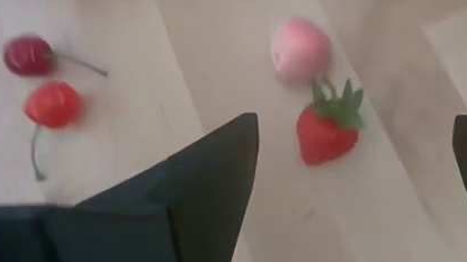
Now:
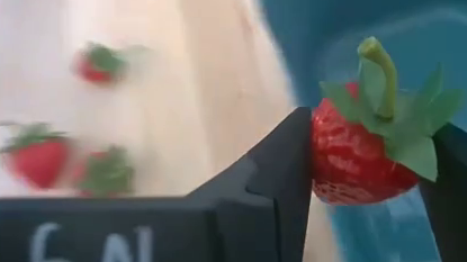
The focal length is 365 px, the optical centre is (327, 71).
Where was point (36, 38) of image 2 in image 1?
out of view
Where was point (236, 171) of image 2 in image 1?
on the gripper
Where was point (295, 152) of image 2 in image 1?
on the gripper
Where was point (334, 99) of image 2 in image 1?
moved
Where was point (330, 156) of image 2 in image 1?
moved
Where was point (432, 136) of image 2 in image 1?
on the gripper
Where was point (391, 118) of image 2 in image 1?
moved
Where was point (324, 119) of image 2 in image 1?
moved
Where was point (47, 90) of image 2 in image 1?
out of view
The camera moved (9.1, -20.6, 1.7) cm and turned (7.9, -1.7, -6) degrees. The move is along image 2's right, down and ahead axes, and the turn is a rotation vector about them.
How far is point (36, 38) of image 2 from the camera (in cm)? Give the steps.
Match in image 1: out of view, so can't triangulate
Depth by eye ≈ 30.6 cm
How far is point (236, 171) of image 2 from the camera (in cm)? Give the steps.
Match in image 1: it moves with the camera, so can't triangulate
Depth by eye ≈ 6.8 cm
